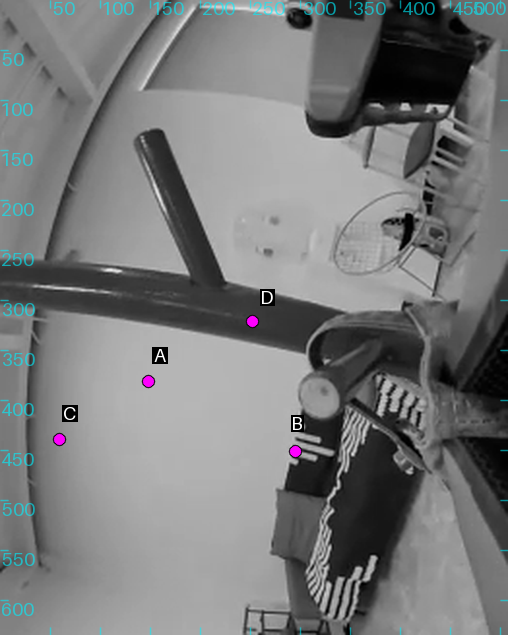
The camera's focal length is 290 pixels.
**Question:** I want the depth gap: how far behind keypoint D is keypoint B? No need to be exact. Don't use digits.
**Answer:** five feet

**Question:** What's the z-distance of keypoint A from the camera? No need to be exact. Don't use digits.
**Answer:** six feet

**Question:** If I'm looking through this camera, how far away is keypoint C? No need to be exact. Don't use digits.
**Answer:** six feet

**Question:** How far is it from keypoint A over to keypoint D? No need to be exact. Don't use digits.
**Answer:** six feet

